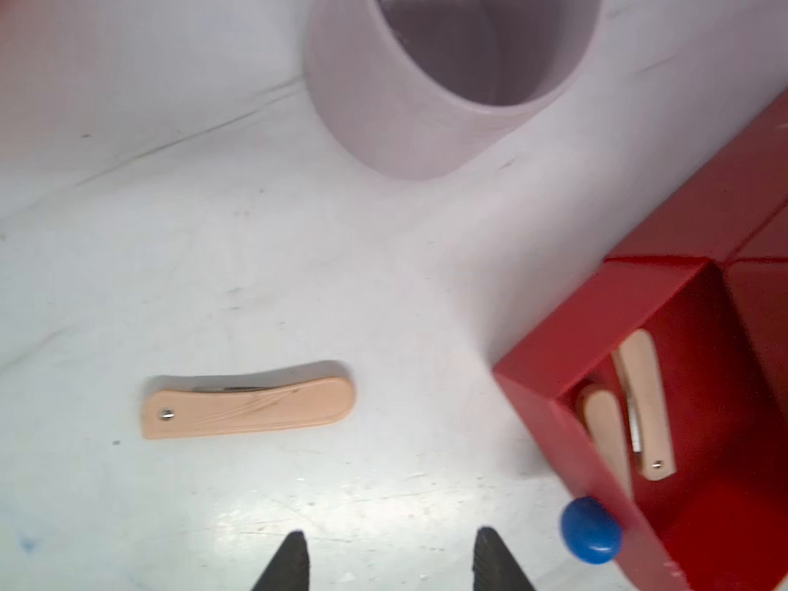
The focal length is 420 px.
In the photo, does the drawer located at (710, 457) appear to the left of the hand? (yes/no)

No.

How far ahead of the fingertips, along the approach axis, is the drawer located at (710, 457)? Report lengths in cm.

15.6

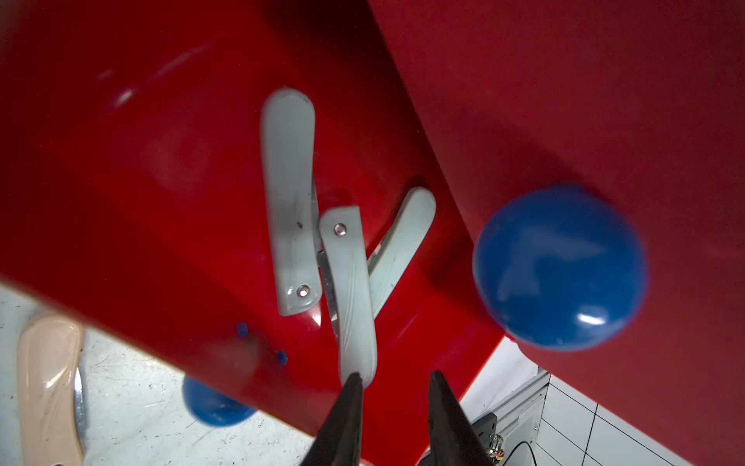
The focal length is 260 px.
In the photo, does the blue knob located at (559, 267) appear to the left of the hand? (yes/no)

No.

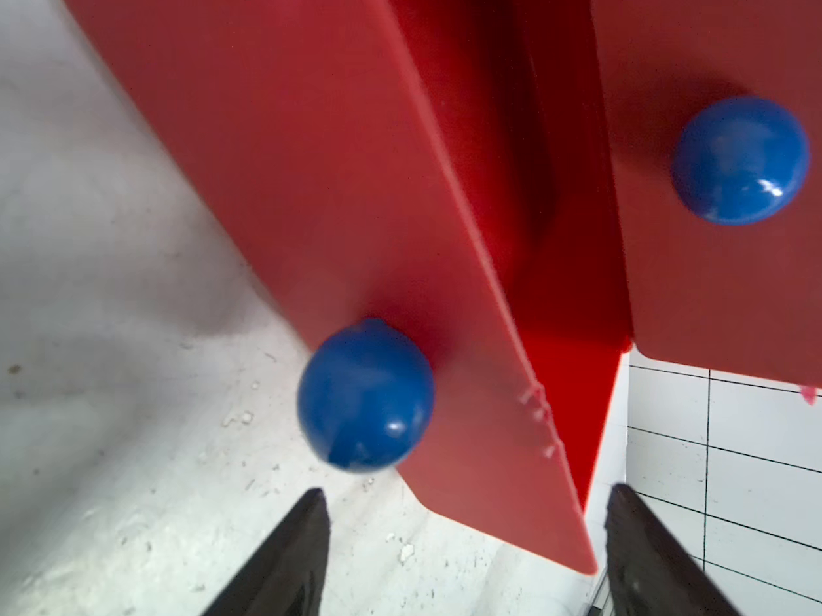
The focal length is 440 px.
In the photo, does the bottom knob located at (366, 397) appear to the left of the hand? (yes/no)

Yes.

